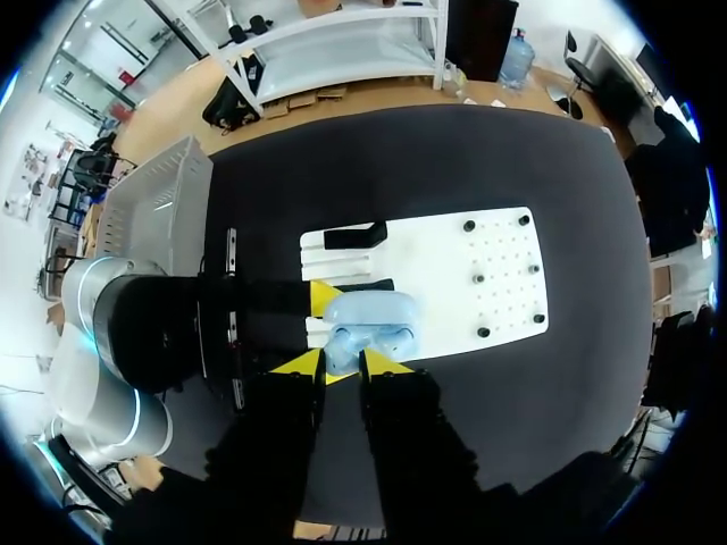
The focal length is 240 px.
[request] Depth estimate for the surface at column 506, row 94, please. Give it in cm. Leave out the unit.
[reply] 100
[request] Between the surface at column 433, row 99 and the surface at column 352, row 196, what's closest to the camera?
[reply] surface at column 352, row 196
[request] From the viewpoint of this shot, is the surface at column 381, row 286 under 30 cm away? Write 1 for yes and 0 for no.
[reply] 1
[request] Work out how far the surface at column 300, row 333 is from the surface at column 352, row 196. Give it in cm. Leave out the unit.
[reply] 18
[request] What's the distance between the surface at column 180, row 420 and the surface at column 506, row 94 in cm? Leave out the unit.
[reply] 204
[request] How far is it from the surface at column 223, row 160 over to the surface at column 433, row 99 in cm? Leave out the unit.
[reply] 129
